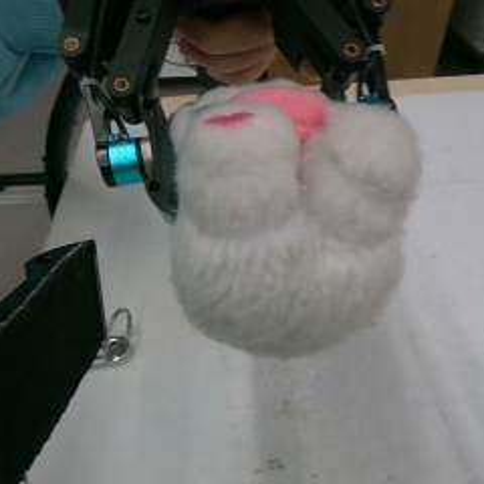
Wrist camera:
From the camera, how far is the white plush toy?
The depth is 78 mm.
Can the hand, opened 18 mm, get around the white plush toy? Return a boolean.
false
